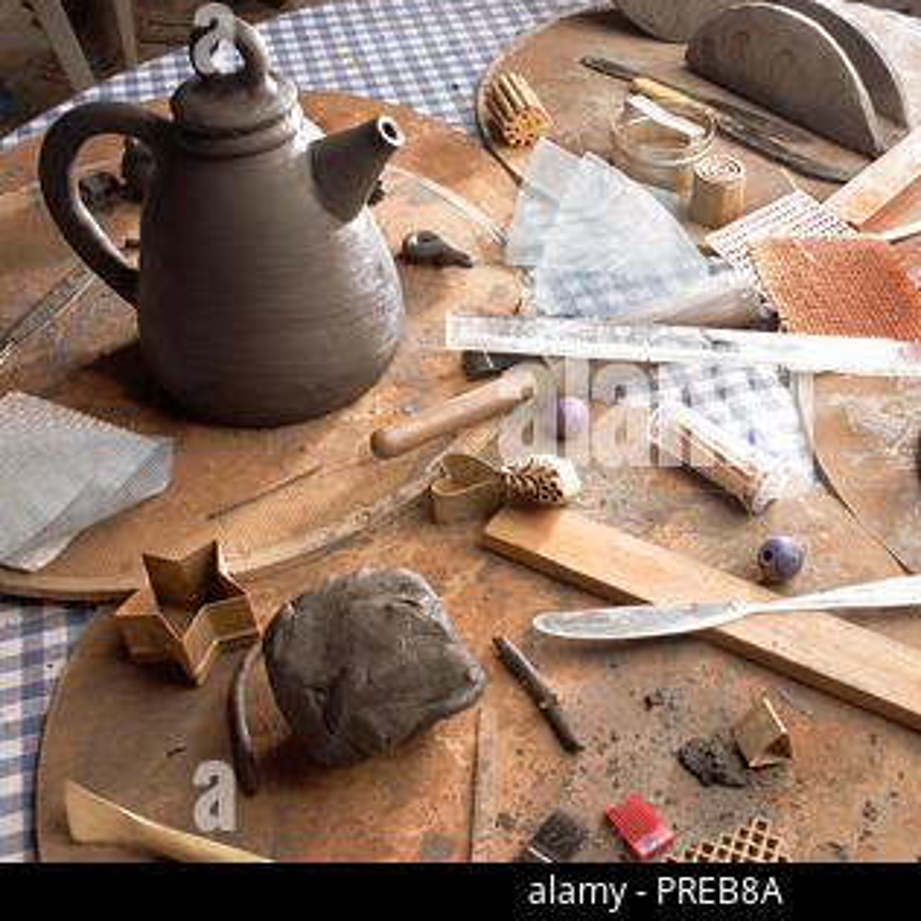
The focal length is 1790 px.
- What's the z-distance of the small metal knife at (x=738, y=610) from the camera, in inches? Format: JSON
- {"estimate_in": 34.8}
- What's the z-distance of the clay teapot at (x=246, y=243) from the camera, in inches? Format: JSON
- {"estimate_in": 34.9}
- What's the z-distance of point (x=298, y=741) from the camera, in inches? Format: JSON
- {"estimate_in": 32.9}
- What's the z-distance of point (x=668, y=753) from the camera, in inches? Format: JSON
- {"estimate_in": 33.1}
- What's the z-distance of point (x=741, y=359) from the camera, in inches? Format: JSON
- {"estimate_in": 40.3}
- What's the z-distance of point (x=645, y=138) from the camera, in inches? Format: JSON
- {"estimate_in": 46.1}
